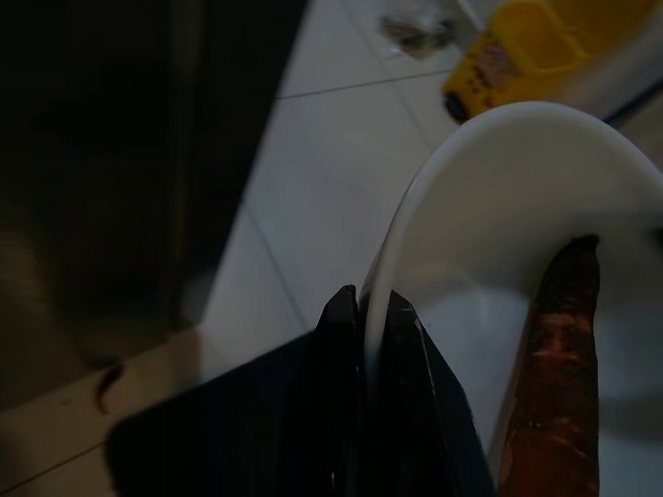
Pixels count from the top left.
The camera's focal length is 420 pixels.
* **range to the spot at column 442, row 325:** 0.131 m
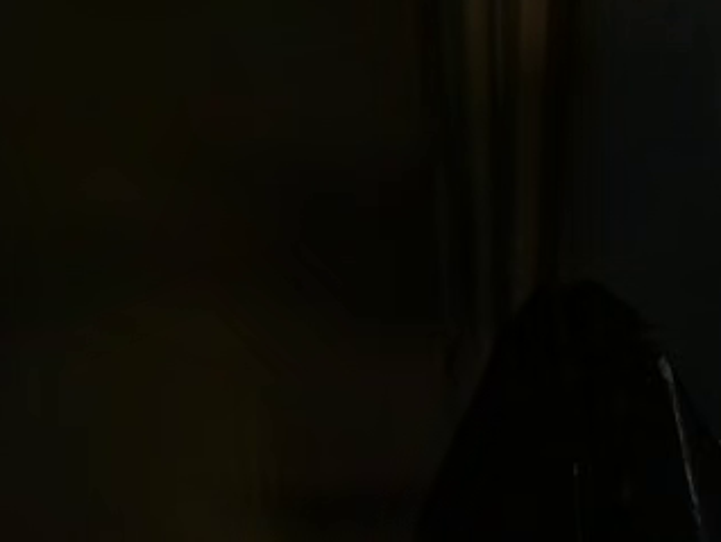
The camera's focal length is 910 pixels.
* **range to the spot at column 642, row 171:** 0.095 m
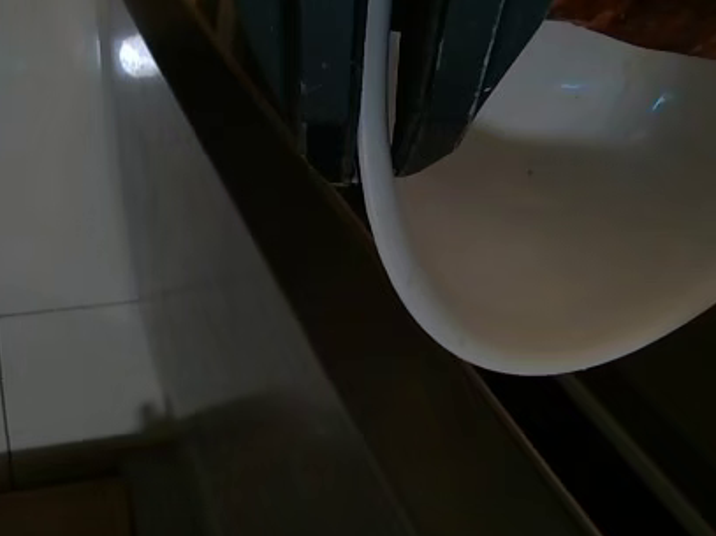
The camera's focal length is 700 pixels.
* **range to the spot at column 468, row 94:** 0.081 m
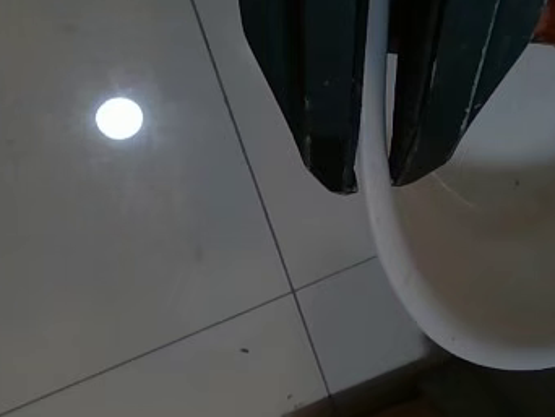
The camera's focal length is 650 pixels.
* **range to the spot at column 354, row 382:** 1.030 m
